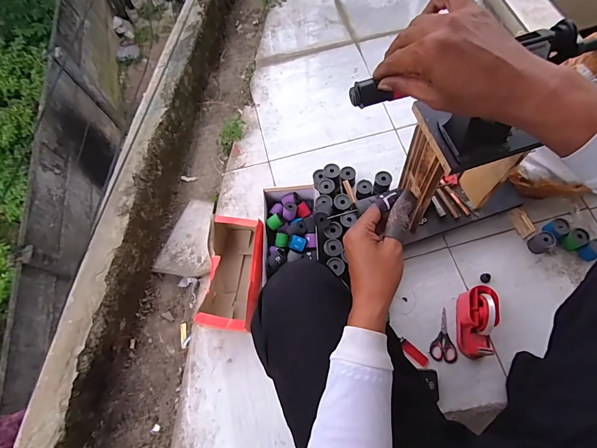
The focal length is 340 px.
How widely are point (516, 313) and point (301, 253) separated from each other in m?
0.55

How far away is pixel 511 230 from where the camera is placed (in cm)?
87.3

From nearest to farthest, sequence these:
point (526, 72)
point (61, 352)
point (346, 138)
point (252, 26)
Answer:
point (526, 72) → point (61, 352) → point (346, 138) → point (252, 26)

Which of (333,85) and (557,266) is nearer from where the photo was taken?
(557,266)

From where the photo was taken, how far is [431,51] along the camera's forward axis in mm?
297

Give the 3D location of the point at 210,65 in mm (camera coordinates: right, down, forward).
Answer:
(-311, -570, 1251)

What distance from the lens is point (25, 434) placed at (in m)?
0.69

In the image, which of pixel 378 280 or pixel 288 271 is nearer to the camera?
pixel 378 280

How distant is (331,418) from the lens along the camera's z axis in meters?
0.38

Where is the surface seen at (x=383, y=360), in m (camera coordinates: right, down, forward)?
(0.101, 0.161, 0.398)

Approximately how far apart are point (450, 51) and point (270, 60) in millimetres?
1023

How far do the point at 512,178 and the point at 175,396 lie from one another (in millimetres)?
997

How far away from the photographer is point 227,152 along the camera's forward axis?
1103 mm

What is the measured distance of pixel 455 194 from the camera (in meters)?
0.85

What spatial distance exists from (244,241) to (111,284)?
0.32 meters

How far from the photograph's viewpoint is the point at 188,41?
1118 mm

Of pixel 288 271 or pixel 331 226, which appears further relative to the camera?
pixel 331 226

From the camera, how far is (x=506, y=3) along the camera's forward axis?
1121 mm

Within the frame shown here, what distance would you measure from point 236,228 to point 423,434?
65.4 cm

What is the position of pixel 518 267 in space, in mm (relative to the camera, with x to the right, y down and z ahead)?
(564, 112, 838)

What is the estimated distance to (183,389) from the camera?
81.6 cm

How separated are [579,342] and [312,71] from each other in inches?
40.97

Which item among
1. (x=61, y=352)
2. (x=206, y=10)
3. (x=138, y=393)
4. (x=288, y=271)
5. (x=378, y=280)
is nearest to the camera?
(x=378, y=280)
